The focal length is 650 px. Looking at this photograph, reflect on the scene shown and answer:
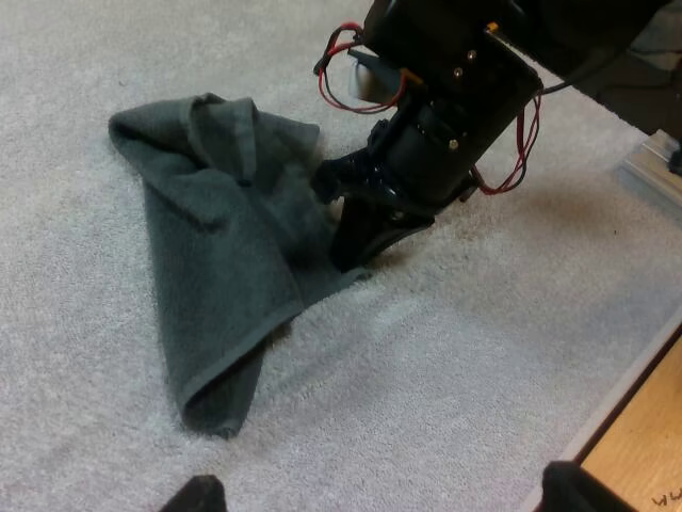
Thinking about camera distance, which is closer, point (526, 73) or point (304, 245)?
point (526, 73)

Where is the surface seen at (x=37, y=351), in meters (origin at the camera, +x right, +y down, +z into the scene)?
(-0.194, 0.051, 0.398)

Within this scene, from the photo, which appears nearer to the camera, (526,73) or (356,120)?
(526,73)

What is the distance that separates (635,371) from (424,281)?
0.165 m

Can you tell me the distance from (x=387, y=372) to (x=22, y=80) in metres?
0.374

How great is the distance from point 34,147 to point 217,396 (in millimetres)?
247

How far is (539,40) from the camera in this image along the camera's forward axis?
32.4 centimetres

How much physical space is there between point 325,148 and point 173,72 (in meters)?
0.150

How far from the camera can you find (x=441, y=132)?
1.217 ft

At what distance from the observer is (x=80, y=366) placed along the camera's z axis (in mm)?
398

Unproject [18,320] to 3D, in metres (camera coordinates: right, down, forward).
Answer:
(-0.210, 0.033, 0.407)

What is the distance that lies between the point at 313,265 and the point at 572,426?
0.684 ft

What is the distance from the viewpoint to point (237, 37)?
1.993 feet

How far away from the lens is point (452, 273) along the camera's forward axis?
1.619ft

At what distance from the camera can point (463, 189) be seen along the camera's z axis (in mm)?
434

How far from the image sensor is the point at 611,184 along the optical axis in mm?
595

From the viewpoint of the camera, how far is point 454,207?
537 mm

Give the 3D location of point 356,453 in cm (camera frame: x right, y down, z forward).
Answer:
(0.0, 11.3, 39.6)

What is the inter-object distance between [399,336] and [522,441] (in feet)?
0.344

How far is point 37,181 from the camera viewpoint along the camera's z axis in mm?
471

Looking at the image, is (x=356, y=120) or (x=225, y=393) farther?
(x=356, y=120)
